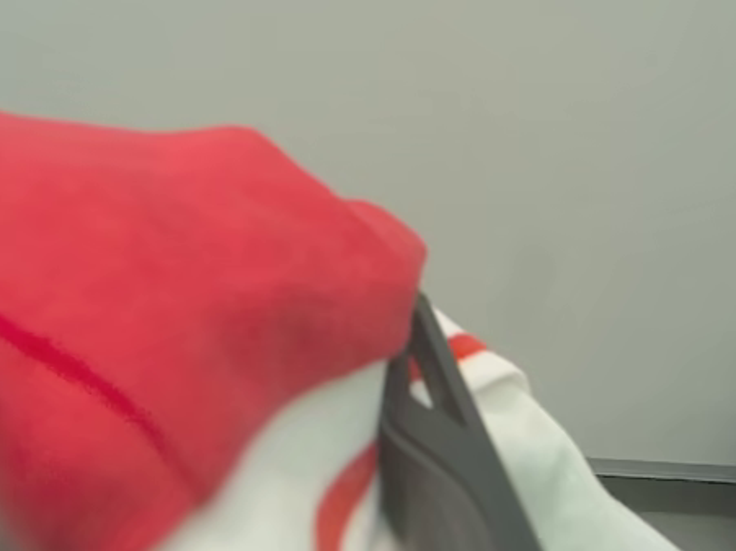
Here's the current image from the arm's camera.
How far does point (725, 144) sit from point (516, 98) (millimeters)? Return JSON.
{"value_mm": 161}

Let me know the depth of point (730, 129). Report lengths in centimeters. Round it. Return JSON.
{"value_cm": 61}

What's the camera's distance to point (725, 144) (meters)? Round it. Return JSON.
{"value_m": 0.62}

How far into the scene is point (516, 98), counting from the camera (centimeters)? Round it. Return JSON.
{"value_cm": 62}

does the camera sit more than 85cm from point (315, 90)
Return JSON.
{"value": false}

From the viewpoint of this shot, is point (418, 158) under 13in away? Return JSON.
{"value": false}

